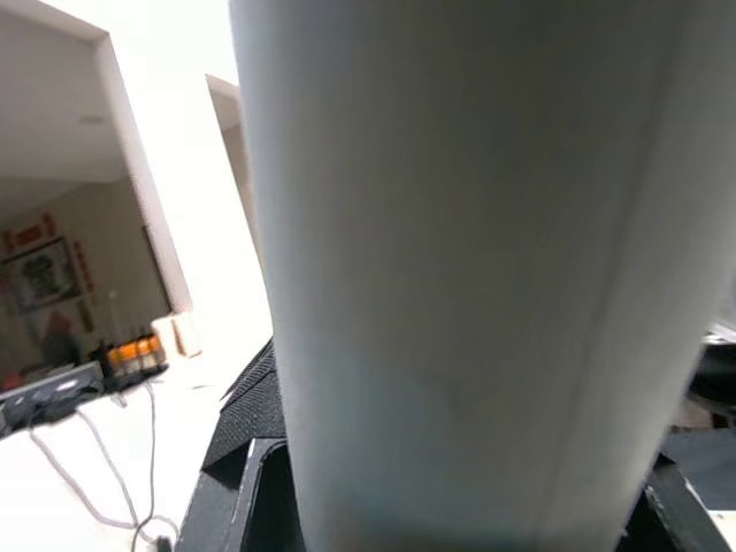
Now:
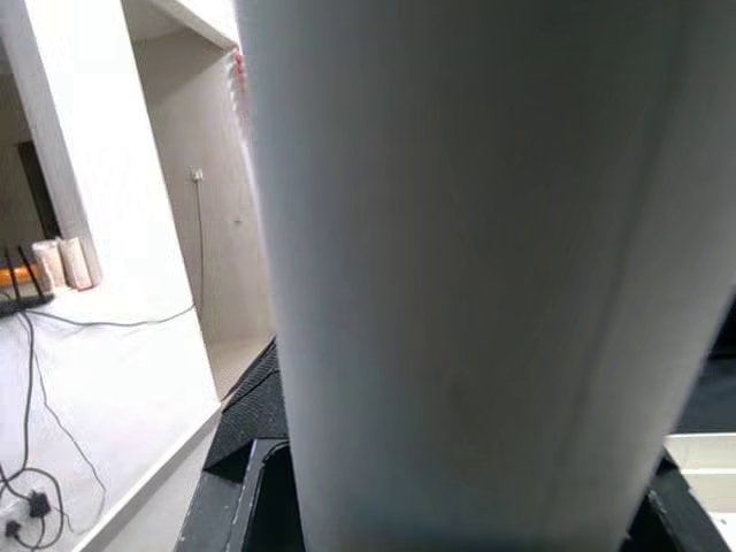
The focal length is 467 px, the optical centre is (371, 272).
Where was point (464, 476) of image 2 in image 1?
out of view
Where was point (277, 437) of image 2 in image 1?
on the gripper
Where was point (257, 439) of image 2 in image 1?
on the gripper
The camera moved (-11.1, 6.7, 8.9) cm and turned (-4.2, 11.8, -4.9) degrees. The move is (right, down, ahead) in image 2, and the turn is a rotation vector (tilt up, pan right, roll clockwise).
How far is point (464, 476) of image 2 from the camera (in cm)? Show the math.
Same point in image 1: out of view, so can't triangulate
Estimated depth ≈ 5.9 cm
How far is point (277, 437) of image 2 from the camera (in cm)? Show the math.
Same point in image 1: it moves with the camera, so can't triangulate
Estimated depth ≈ 6.8 cm
